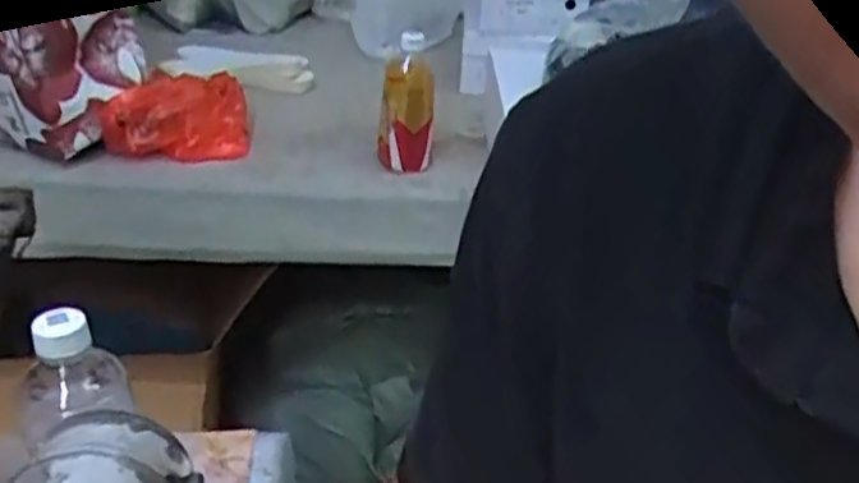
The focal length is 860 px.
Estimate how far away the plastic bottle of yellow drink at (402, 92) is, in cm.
111.7
